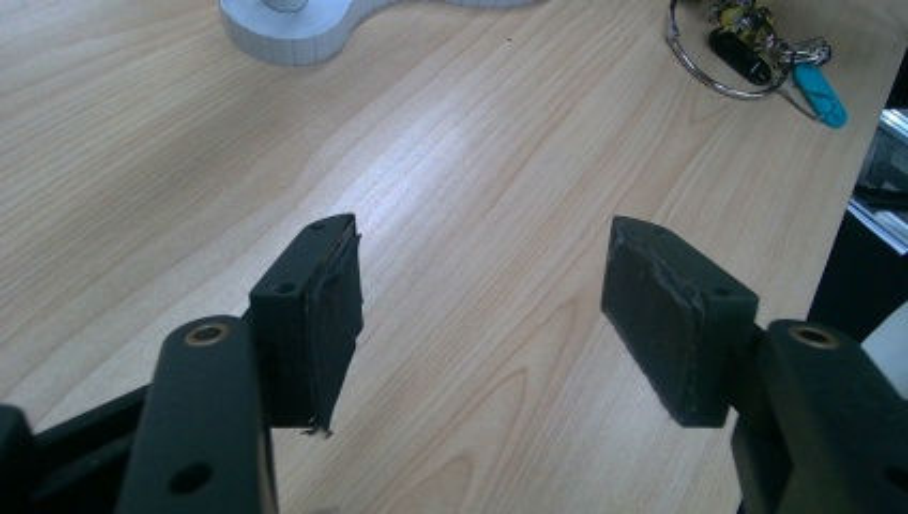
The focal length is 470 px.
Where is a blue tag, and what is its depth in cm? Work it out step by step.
Position in the image: (819, 91)
Edges: (801, 65), (839, 125)
Size in pixels = √((839 - 801)² + (125 - 65)²) = 71 px
Actual size ≈ 4.5 cm
Depth = focal length · actual size / size in pixels = 470 · 4.5 / 71 = 29.8 cm
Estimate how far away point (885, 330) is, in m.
0.334
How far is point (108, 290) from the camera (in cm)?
16.2
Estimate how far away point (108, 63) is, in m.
0.196
